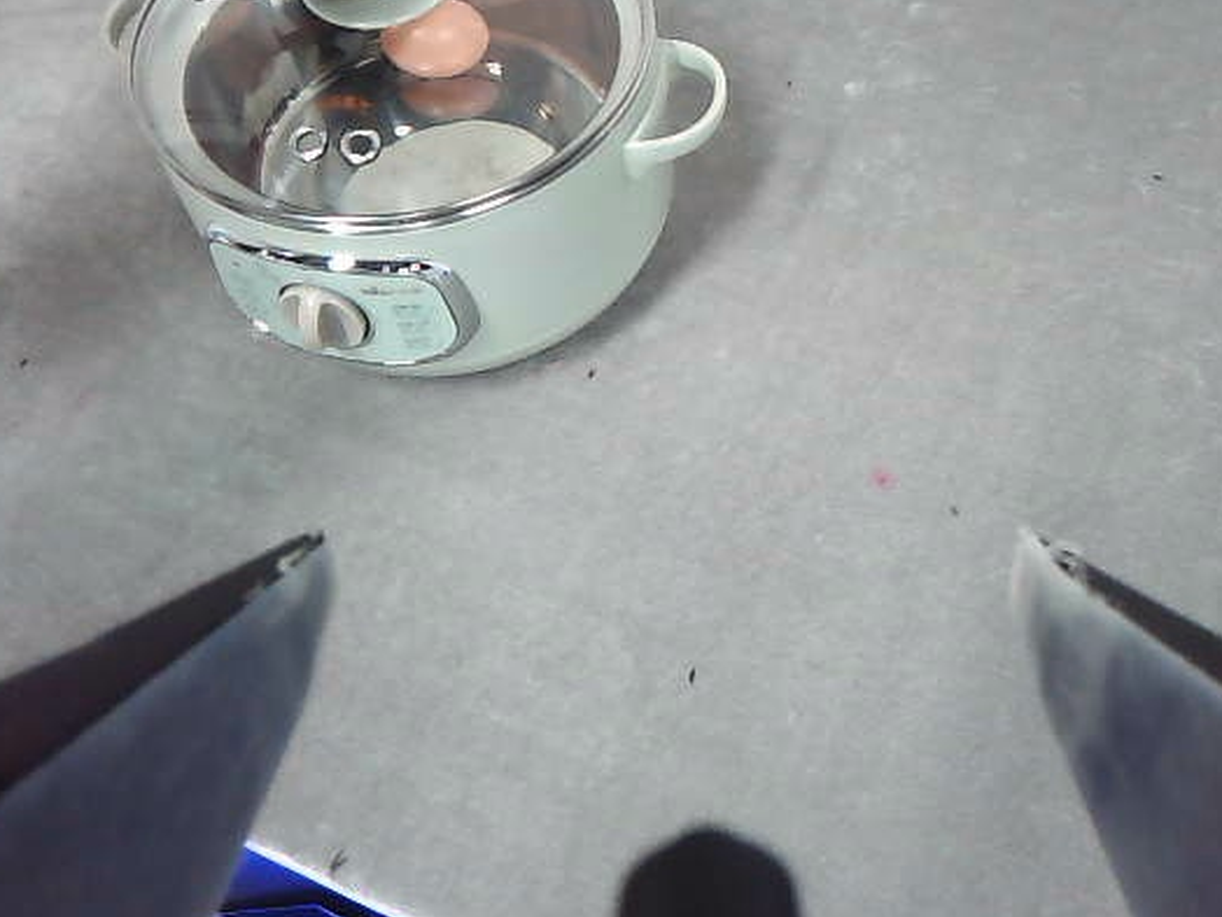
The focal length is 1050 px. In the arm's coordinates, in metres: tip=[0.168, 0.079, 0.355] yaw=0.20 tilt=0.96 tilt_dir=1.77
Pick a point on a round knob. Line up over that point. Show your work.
Round knob: at (332, 325)
Spot straight below the gripper: (683, 908)
Offset right in the picture ≈ -0.159 m
Offset up in the picture ≈ 0.217 m
Picture right, in the arm's axes = (cos(yaw), sin(yaw)) = (cos(0.20), sin(0.20)) = (0.980, 0.199)
Picture up, in the arm's axes = (-sin(yaw), cos(yaw)) = (-0.199, 0.980)
Move = offset right * picture right + offset up * picture up = -0.159 * (0.980, 0.199) + 0.217 * (-0.199, 0.980) = (-0.199, 0.181) m
Target = tip + move = (0.168, 0.079) + (-0.199, 0.181) = (-0.031, 0.260) m
Distance to move = sqrt((-0.199)^2 + 0.181^2) = 0.269 m
Lined up before the move (within 0.02 m)? 0.269 >= 0.02, so no
